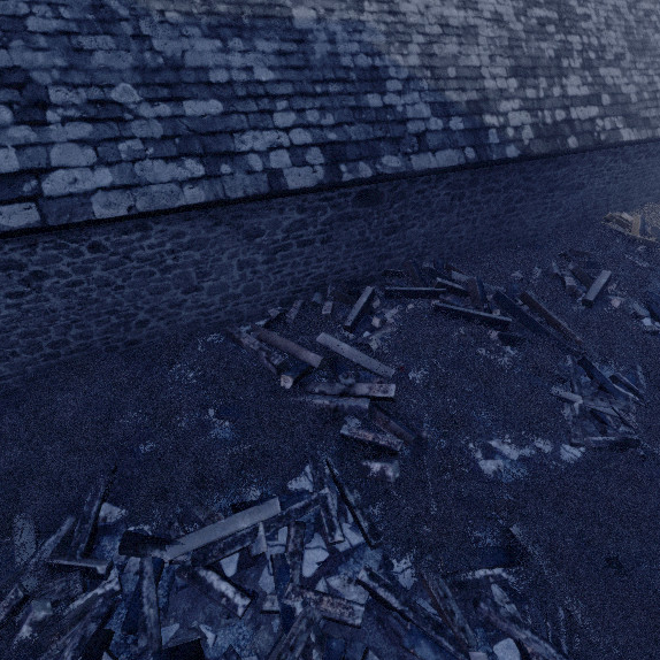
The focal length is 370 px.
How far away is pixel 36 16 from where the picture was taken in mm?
4521

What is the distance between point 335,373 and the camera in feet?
19.7

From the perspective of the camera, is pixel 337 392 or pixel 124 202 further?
pixel 337 392

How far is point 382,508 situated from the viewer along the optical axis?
4.78 m

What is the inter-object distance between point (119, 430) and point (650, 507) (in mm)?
7636

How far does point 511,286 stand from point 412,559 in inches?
237

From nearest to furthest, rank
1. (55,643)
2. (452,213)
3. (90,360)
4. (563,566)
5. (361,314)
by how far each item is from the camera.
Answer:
(55,643) < (563,566) < (90,360) < (361,314) < (452,213)

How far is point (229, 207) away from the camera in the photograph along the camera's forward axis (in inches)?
222

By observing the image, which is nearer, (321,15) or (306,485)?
(306,485)

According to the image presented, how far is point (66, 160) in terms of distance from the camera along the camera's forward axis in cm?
455

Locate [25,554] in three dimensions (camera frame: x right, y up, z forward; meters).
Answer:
(-3.53, -2.61, 4.23)

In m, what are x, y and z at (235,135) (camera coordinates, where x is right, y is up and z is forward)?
(-1.40, 2.87, 5.41)

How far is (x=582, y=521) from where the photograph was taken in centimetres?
501

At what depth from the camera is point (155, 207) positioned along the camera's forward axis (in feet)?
16.1

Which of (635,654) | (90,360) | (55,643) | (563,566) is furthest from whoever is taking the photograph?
(90,360)

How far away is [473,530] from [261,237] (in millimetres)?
5307

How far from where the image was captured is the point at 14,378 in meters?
5.74

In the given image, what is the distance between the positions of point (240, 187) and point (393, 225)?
3.43m

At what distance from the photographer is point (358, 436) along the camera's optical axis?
17.9 ft

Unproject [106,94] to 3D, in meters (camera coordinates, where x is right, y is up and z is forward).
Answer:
(-2.91, 3.06, 4.78)

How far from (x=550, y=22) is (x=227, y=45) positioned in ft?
25.7

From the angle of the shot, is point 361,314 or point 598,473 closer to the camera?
point 598,473

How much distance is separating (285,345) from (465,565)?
4133 millimetres
